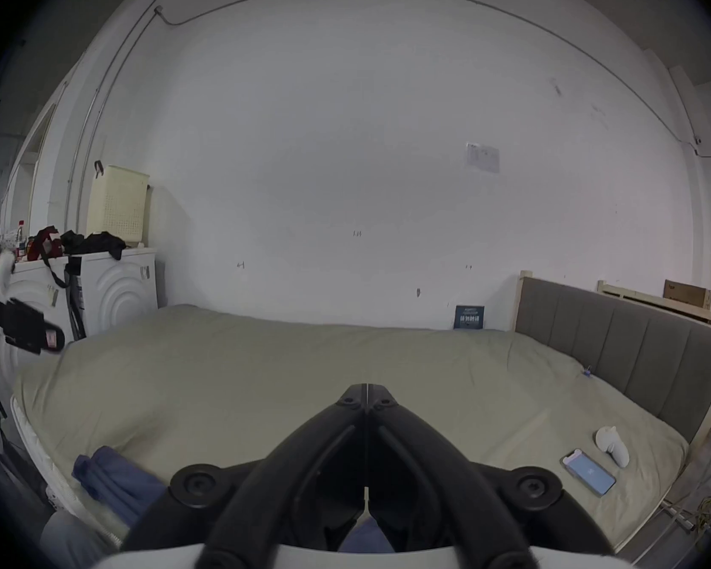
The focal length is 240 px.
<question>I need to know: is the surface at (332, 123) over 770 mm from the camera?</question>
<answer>Yes</answer>
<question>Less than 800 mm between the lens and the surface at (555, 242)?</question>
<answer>No</answer>
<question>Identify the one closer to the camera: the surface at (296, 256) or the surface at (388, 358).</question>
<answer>surface at (388, 358)</answer>
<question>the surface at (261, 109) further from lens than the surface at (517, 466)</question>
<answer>Yes</answer>
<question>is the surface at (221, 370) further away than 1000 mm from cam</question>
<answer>No</answer>
